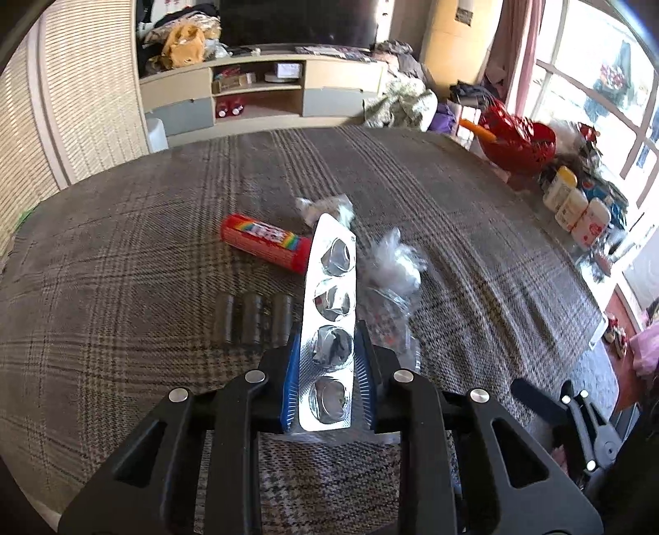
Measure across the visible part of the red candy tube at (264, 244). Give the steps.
True span ≈ 2.8 cm
Endpoints: (260, 257), (271, 225)
Span in pixels = sqrt((271 - 260)^2 + (257 - 225)^2) = 34 px
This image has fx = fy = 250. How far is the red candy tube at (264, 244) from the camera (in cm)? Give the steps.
Distance = focal length * true span / span in pixels = 250 * 2.8 / 34 = 20.6 cm
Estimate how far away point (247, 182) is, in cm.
29.0
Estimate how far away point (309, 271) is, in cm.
12.6
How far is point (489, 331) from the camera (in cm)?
19.4
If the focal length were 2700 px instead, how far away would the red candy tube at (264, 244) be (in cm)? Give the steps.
Distance = focal length * true span / span in pixels = 2700 * 2.8 / 34 = 222.4 cm
